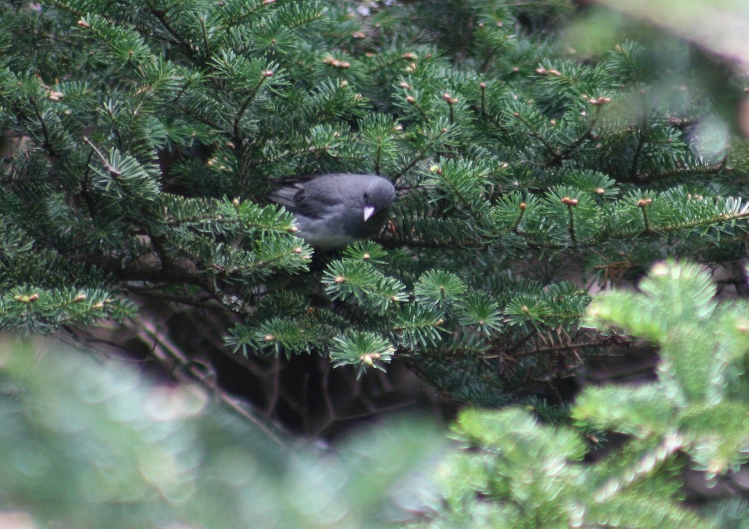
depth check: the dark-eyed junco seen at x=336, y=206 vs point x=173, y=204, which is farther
the dark-eyed junco seen at x=336, y=206

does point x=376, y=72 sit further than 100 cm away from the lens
no

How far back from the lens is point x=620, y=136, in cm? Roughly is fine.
66 cm

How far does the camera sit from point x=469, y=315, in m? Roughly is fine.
0.60 m

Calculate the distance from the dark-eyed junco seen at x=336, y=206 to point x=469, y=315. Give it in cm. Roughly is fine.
20 cm

